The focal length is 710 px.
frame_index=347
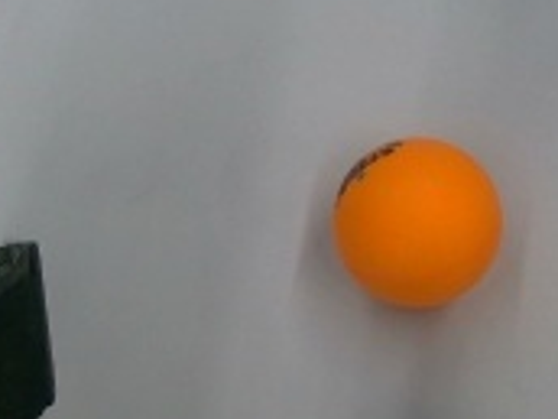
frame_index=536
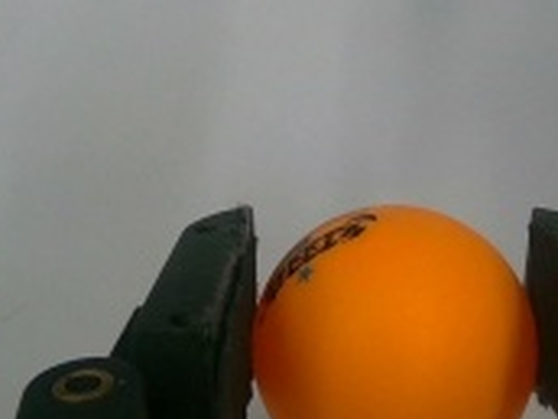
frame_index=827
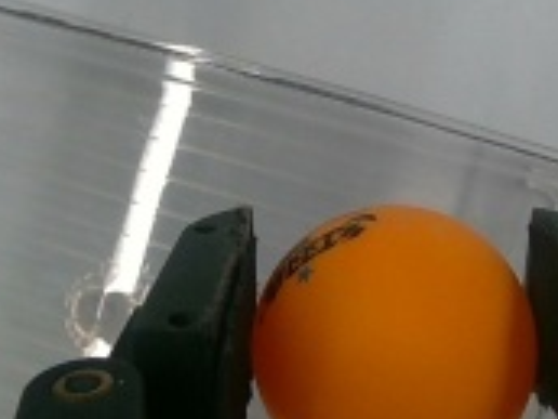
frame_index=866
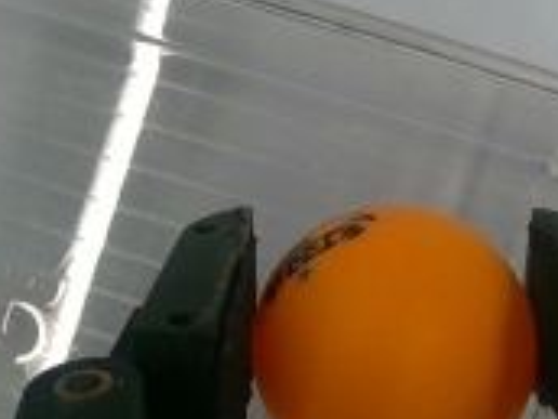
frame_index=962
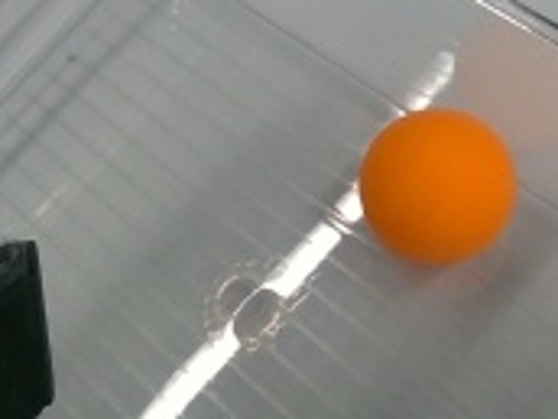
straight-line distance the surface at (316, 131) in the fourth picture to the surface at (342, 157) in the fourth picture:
9 millimeters.
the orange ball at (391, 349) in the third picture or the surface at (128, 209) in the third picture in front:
The orange ball at (391, 349) in the third picture.
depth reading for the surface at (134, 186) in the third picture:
224 millimeters.
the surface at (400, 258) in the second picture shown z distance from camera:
77 millimeters.
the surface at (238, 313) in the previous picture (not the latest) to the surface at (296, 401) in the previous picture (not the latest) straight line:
13 millimeters.
